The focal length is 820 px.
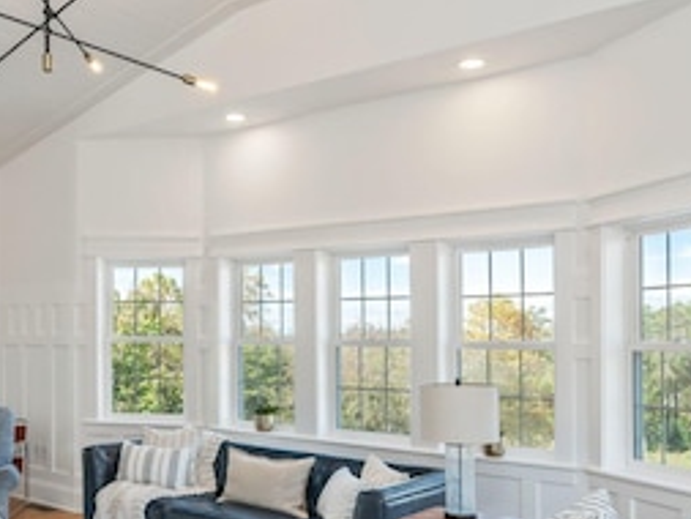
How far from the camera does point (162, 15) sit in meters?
5.23

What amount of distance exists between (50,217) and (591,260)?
4.15 meters

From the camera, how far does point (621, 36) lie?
14.4 feet

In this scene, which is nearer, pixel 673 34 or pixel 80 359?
pixel 673 34

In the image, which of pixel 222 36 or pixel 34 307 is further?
pixel 34 307

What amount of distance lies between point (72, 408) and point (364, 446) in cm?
249

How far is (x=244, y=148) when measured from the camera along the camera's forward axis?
5905 mm

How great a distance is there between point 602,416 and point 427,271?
131 centimetres

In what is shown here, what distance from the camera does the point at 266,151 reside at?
579cm

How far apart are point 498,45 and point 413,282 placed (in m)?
1.41

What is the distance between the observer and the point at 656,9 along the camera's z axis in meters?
4.08

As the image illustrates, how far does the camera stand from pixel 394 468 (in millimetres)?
4336

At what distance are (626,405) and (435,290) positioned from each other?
1242 mm

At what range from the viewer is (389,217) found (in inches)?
203

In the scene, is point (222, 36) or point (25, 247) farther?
point (25, 247)

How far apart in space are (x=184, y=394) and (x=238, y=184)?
1.60 metres

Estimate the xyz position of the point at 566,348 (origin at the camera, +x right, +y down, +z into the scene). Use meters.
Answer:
(1.16, 0.49, 4.53)

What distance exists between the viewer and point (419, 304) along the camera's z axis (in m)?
5.04

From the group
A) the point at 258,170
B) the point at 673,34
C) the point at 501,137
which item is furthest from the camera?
the point at 258,170

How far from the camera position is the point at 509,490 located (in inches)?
179

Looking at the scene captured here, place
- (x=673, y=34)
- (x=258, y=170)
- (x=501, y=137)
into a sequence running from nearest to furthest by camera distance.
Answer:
(x=673, y=34) → (x=501, y=137) → (x=258, y=170)

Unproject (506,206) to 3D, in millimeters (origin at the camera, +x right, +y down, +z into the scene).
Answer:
(862, -269, 4747)

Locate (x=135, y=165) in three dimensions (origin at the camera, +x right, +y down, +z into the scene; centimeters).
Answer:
(-160, -69, 616)
